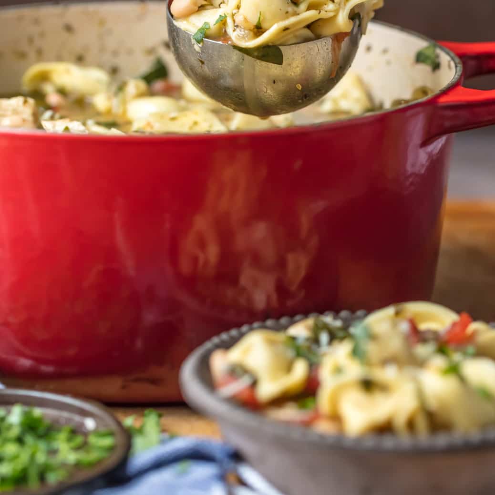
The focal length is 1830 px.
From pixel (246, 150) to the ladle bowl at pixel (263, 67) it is 80 mm.
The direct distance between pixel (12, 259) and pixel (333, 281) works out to 142 mm.
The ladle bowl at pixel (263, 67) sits 846 mm from the camera.
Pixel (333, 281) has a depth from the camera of 816 mm.
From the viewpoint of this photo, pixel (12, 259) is 795 mm away.
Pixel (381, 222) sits 822 mm from the camera.
